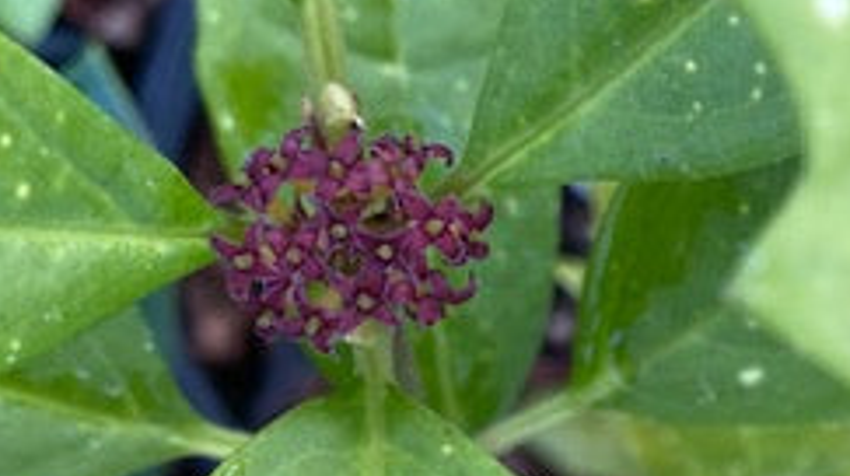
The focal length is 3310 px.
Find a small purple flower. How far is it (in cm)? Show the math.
Position in the image: (348, 236)
Edge pixels: (215, 239), (487, 225)
Apparent size = sqrt((487 - 215)**2 + (239 - 225)**2) = 272 px
Real size ~ 2.7 cm
Distance from the camera = focal length * real size / apparent size = 3310 * 2.7 / 272 = 32.9 cm
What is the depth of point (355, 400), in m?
0.332
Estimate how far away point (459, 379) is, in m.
0.399
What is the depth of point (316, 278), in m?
0.324
